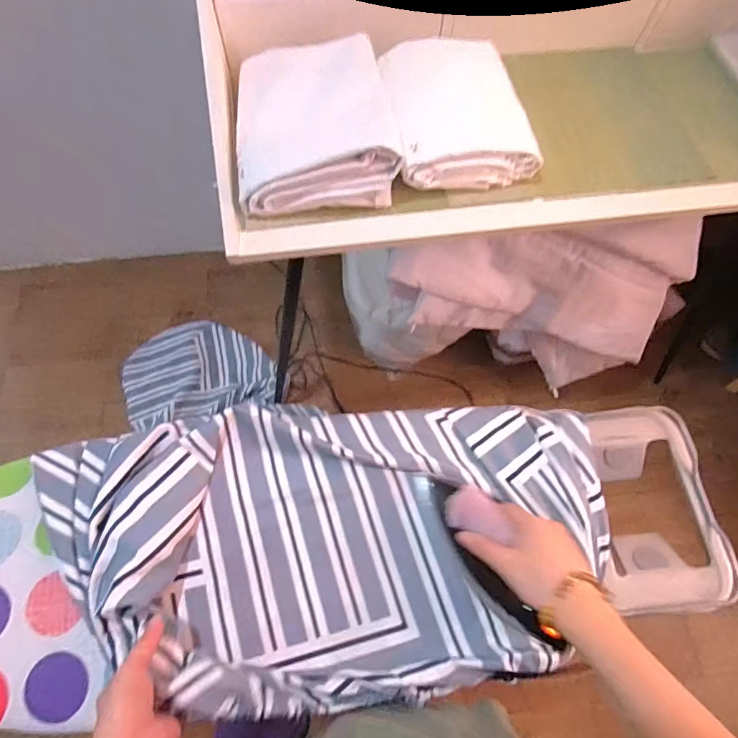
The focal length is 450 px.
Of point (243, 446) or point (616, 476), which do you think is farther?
point (616, 476)

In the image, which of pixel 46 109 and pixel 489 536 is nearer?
pixel 489 536

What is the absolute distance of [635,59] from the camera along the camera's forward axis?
0.838 metres

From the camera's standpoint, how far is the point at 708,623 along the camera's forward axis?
114.9cm

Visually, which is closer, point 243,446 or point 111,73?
point 243,446

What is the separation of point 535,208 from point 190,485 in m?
0.623

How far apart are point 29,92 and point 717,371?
2304 millimetres

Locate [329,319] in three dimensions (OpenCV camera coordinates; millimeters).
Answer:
(-128, -161, 1456)

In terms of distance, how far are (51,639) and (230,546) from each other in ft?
0.650

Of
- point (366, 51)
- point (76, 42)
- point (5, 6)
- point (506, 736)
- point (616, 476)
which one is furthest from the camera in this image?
point (76, 42)

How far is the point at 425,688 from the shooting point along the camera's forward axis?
479 mm

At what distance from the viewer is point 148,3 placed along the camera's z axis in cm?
149.9

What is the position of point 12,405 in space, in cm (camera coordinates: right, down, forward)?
(-99.4, 10.3, 125.7)

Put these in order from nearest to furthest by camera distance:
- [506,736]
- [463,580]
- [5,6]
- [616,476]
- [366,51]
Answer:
[506,736] → [463,580] → [616,476] → [366,51] → [5,6]

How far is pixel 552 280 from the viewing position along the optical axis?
0.934 m

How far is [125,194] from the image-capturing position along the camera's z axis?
5.631ft

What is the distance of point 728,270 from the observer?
128.0 cm

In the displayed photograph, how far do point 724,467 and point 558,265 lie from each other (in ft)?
3.028

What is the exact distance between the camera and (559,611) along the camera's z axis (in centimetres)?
37.1

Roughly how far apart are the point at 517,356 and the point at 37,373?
1347 mm

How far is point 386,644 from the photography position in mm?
497

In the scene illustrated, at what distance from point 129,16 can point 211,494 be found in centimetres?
171.8

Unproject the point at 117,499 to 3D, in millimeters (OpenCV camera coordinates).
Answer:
(-281, 146, 503)
